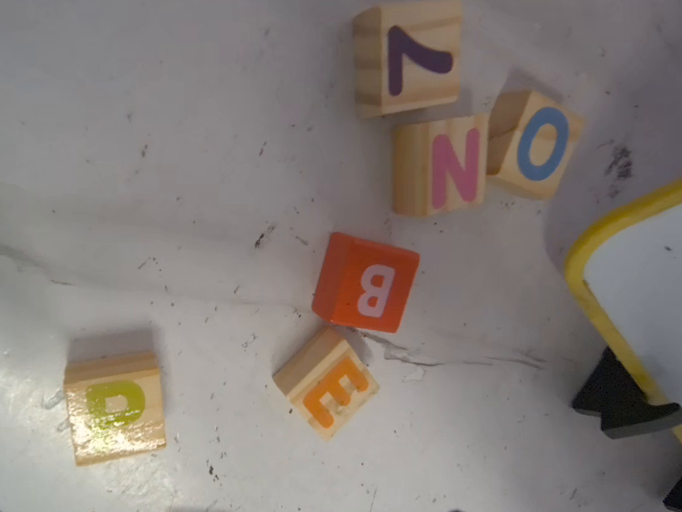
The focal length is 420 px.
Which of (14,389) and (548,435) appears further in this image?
(548,435)

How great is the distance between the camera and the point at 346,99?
15.7 cm

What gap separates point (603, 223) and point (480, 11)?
3.31 inches

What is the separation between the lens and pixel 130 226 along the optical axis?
4.95 inches

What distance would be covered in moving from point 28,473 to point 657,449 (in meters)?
0.35

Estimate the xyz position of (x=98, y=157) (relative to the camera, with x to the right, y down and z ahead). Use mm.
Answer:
(-73, -28, 117)

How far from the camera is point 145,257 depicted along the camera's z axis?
5.11 inches

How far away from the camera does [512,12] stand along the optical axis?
18.4cm

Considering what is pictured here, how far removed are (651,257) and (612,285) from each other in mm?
15

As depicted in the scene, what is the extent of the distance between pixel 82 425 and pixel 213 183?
85mm

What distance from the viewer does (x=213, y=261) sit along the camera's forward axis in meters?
0.14

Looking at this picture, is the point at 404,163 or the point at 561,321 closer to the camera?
the point at 404,163

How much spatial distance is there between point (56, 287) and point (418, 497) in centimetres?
19.2

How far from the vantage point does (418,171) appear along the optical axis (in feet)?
0.53

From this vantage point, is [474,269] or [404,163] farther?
[474,269]

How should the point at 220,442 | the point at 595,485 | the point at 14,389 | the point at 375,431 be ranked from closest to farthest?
the point at 14,389, the point at 220,442, the point at 375,431, the point at 595,485

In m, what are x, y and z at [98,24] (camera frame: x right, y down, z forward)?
(-0.068, -0.061, 0.112)

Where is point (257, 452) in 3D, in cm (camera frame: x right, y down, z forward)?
(-3.4, 7.6, 16.7)

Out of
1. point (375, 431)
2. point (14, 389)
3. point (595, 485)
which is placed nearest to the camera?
point (14, 389)

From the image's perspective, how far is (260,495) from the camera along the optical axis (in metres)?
0.17

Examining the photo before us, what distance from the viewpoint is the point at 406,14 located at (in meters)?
0.15

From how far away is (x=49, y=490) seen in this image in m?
0.13

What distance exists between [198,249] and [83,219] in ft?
0.12
